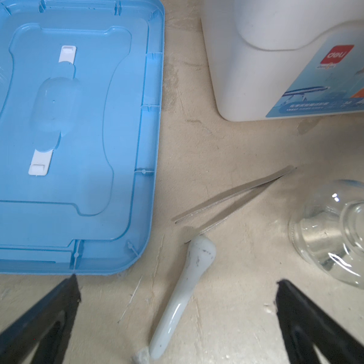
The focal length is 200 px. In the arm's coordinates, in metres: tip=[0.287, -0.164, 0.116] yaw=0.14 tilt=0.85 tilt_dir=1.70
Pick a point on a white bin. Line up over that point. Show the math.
White bin: pixel (252, 69)
Spot straight below the gripper: (171, 278)
Gap right in the picture ≈ 0.060 m
Gap up in the picture ≈ 0.142 m
Picture right, in the arm's axes = (cos(yaw), sin(yaw)) = (cos(0.14), sin(0.14)) = (0.990, 0.140)
Picture up, in the arm's axes = (-sin(yaw), cos(yaw)) = (-0.140, 0.990)
Move = gap right · picture right + gap up · picture up = 0.060 · (0.990, 0.140) + 0.142 · (-0.140, 0.990) = (0.040, 0.149) m
Goal = tip + move = (0.287, -0.164) + (0.040, 0.149) = (0.327, -0.015) m
Length of the move = √(0.040² + 0.149²) = 0.154 m
Lined up already (within 0.02 m)? 0.154 ≥ 0.02, so no
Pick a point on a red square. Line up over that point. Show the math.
Red square: pixel (336, 53)
Spot straight below the gripper: (171, 278)
Gap right in the picture ≈ 0.117 m
Gap up in the picture ≈ 0.143 m
Picture right, in the arm's axes = (cos(yaw), sin(yaw)) = (cos(0.14), sin(0.14)) = (0.990, 0.140)
Picture up, in the arm's axes = (-sin(yaw), cos(yaw)) = (-0.140, 0.990)
Move = gap right · picture right + gap up · picture up = 0.117 · (0.990, 0.140) + 0.143 · (-0.140, 0.990) = (0.096, 0.158) m
Goal = tip + move = (0.287, -0.164) + (0.096, 0.158) = (0.383, -0.006) m
Length of the move = √(0.096² + 0.158²) = 0.185 m
Lined up already (within 0.02 m)? 0.185 ≥ 0.02, so no
